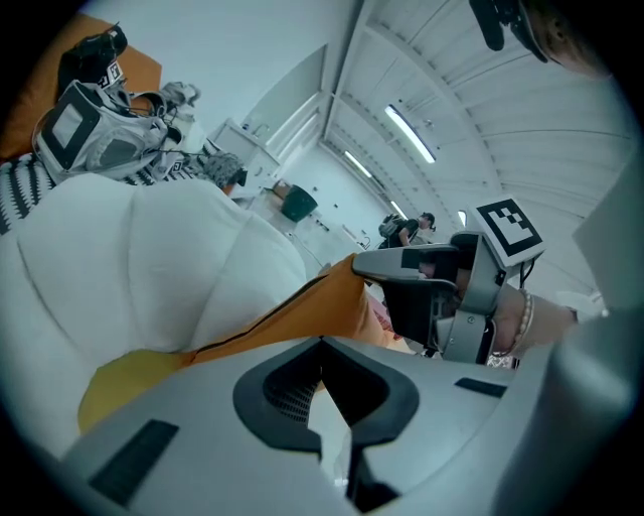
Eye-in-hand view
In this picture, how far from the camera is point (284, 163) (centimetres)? About 414.5 cm
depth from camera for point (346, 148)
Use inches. About 170.2 in
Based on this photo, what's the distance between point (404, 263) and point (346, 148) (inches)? About 219.3 in
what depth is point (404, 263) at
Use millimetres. About 130 mm
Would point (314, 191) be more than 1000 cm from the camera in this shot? No
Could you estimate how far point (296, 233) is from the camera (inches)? About 108.5 in
